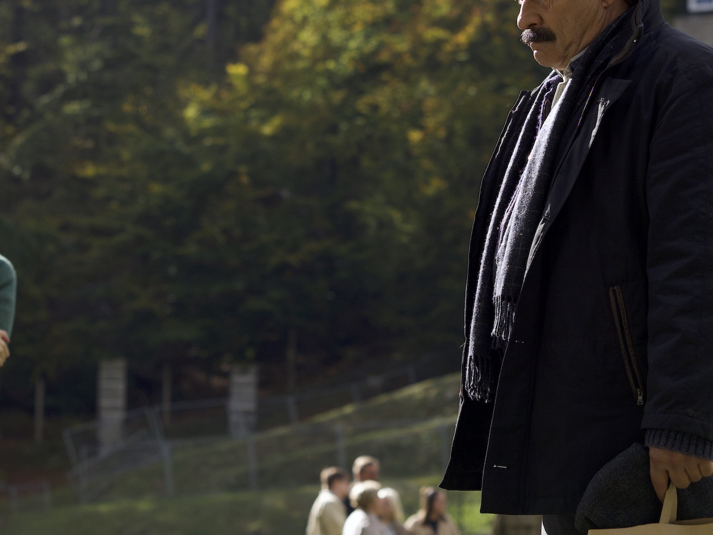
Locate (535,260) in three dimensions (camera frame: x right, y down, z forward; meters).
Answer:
(0.41, -0.02, 3.91)

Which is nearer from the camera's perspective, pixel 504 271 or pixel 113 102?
pixel 504 271

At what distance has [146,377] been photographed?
5024cm

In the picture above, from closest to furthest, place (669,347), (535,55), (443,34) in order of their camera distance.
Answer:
1. (669,347)
2. (535,55)
3. (443,34)

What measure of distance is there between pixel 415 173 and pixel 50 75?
13.2 metres

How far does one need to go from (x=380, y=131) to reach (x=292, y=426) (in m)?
10.1

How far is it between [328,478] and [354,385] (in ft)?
99.8

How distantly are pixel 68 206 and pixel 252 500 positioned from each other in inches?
710

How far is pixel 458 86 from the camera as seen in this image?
4338 cm

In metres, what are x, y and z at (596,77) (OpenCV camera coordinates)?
(0.56, -0.45, 4.03)

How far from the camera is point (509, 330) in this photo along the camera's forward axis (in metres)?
3.94

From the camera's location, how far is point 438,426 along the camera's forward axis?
115 feet

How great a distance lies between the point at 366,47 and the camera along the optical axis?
150ft

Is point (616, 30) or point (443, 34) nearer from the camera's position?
point (616, 30)

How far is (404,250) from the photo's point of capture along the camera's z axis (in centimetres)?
4520

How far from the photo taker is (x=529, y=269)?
3.91 m

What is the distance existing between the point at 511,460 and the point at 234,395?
41.6 meters

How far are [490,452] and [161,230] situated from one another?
43.6m

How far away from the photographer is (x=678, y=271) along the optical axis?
3647mm

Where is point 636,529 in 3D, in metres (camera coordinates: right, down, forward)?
(0.55, 0.52, 3.40)

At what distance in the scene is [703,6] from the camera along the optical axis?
42227 mm

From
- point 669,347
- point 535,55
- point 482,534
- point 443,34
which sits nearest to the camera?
point 669,347

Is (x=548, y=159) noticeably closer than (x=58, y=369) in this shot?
Yes
